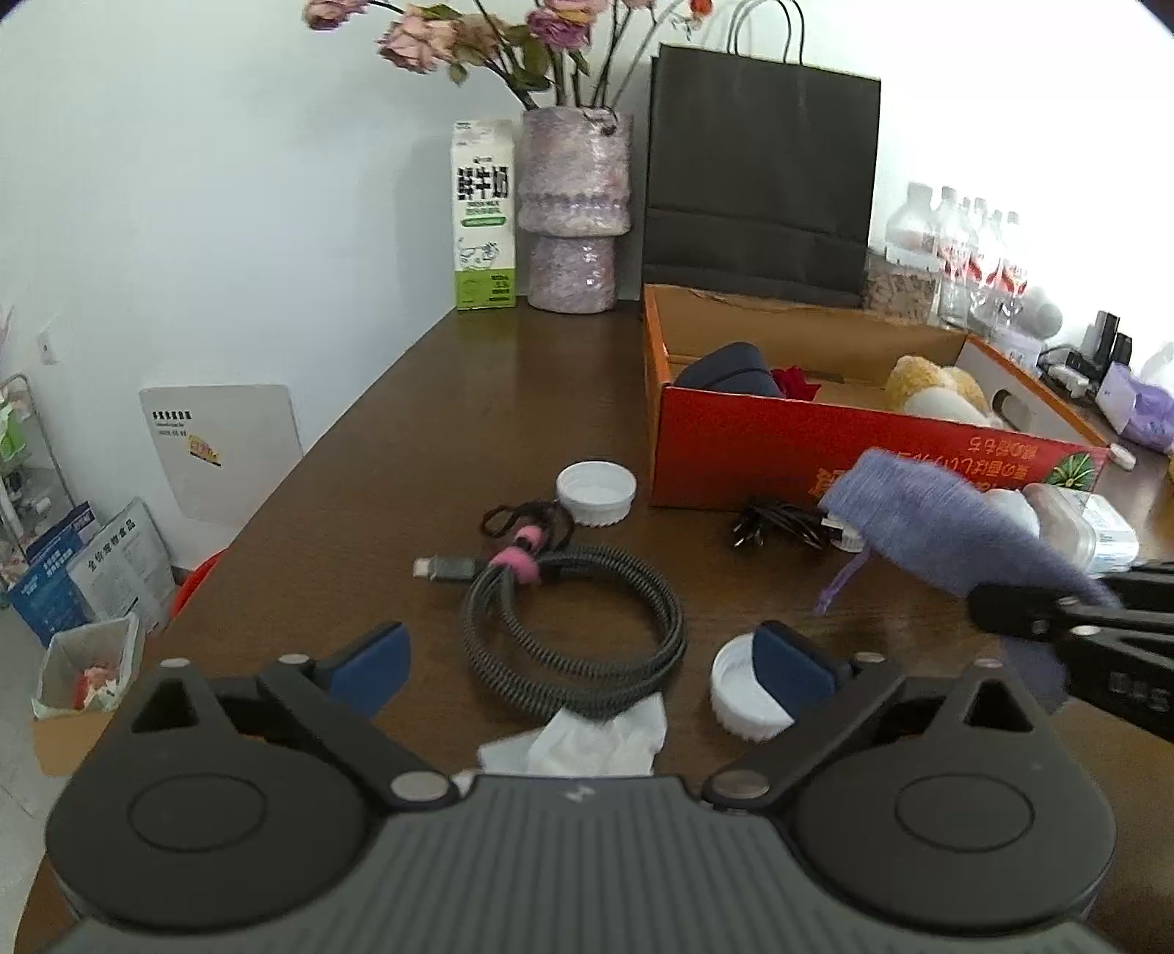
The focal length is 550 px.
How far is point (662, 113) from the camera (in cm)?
48.0
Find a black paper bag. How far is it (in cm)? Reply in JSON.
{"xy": [760, 150], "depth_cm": 48.9}
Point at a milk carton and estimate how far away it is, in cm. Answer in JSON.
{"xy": [483, 144], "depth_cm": 52.6}
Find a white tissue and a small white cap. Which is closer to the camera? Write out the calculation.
White tissue: at (577, 746), depth ≈ 16.7 cm
Small white cap: at (596, 492), depth ≈ 28.5 cm
Comparison: 16.7 < 28.5
Answer: white tissue
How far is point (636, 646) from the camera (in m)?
0.220
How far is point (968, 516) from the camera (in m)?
0.167
